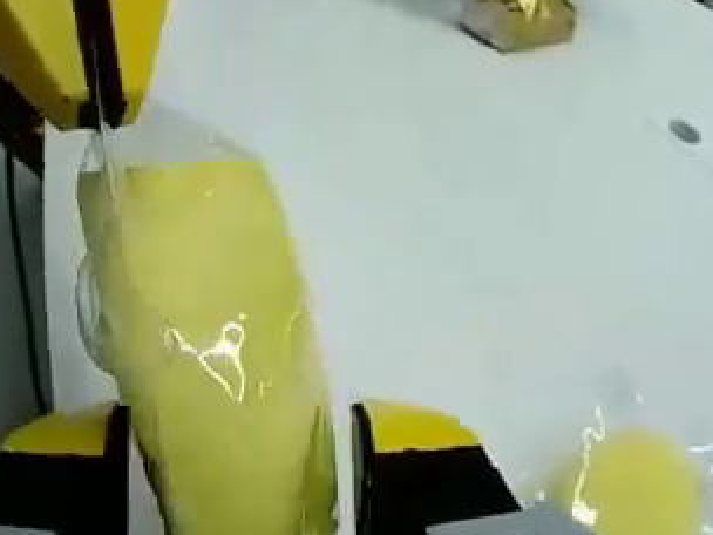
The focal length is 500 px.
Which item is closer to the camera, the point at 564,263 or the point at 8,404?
the point at 8,404

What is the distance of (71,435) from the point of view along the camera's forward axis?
86 millimetres

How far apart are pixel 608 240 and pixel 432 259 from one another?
14.2 centimetres

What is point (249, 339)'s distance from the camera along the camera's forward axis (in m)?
0.088

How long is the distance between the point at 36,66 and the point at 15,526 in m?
0.071

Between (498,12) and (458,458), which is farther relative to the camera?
(498,12)

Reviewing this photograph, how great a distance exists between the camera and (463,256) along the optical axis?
33.8 centimetres

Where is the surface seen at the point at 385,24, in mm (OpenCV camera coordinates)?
(52, -327, 622)

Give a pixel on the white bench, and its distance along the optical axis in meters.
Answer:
(610,202), 0.369 meters

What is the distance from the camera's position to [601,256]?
33.2cm

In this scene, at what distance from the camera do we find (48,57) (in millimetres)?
52

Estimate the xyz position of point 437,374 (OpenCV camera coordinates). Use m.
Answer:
(0.048, 0.061, 0.278)

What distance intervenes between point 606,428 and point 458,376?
96 millimetres

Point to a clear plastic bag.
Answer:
(205, 364)

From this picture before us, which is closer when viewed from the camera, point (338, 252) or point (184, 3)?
point (338, 252)

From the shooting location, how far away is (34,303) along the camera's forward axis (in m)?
0.325

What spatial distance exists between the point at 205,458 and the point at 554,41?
65.2cm

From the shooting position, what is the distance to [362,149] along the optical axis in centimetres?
42.4

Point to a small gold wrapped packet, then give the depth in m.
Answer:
[519, 10], 0.522 m

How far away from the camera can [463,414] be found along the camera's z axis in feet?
0.856
